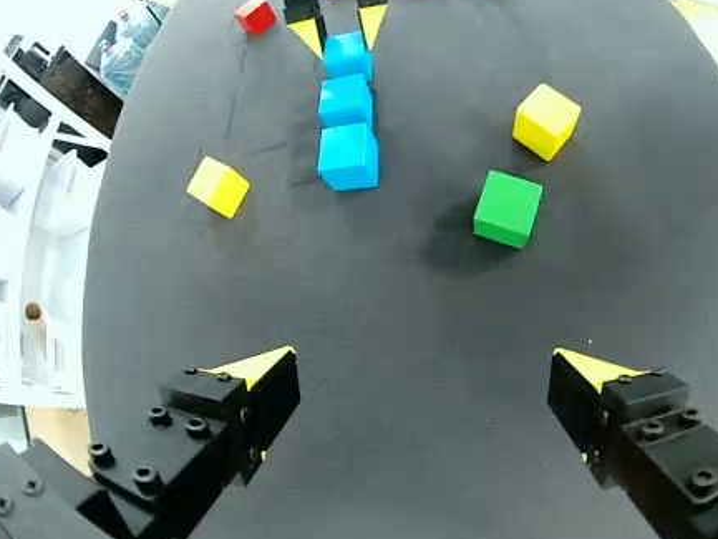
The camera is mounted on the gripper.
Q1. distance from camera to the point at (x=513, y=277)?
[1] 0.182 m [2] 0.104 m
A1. [1] 0.182 m

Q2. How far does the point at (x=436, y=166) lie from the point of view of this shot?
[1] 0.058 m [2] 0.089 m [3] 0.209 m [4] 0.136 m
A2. [3] 0.209 m

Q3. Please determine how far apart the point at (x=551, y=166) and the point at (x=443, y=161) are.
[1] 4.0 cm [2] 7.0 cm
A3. [2] 7.0 cm

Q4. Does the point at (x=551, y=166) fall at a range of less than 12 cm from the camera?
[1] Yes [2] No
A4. [2] No

